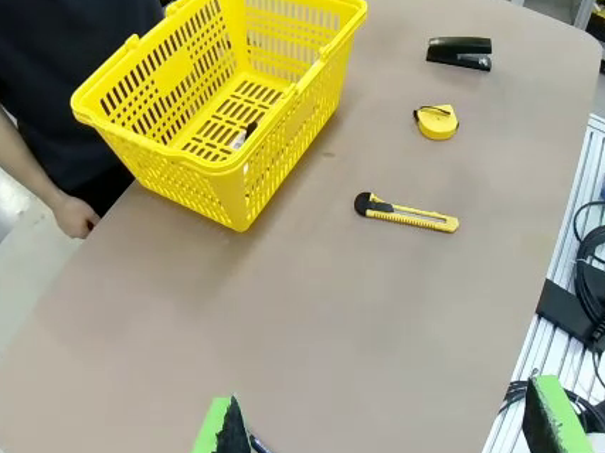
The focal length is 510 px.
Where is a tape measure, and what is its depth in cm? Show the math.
Pixel: (437, 123)
Edges: (417, 124), (457, 120)
Apparent size = √((457 - 417)² + (124 - 120)²) = 40 px
Physical size ≈ 6.3 cm
Distance = focal length × physical size / apparent size = 510 × 6.3 / 40 = 80.3 cm
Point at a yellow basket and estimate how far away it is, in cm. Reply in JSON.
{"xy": [251, 48], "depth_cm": 79.6}
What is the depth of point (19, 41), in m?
0.603
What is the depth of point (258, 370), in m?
0.585
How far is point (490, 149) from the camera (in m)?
0.775
